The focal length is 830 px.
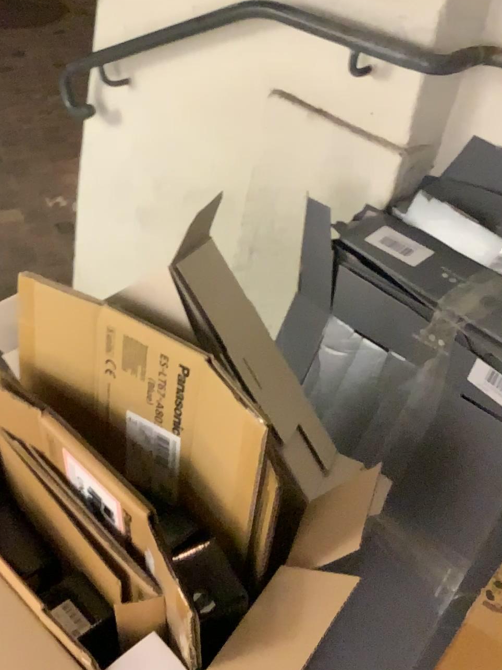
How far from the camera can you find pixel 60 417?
45.0 inches

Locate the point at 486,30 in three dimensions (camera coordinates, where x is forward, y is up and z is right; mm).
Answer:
(1352, 500, 387)

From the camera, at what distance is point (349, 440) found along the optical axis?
1.37 m

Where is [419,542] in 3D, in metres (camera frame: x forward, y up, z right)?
(1.30, -0.31, 0.25)

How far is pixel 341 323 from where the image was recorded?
4.66ft

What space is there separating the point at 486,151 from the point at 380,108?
8.0 inches

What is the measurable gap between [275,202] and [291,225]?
6cm

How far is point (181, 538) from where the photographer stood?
3.21 feet

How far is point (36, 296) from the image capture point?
1.09 meters

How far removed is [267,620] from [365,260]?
2.03ft

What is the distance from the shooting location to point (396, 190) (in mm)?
1477

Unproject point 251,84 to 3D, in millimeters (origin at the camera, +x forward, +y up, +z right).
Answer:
(1627, 497, 2)

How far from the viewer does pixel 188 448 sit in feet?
3.45

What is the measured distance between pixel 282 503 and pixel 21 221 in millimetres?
2424

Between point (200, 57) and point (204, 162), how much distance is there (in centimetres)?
22

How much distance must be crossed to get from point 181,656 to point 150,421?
0.29m

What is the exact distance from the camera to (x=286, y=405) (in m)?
1.17

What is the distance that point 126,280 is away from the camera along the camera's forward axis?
214cm
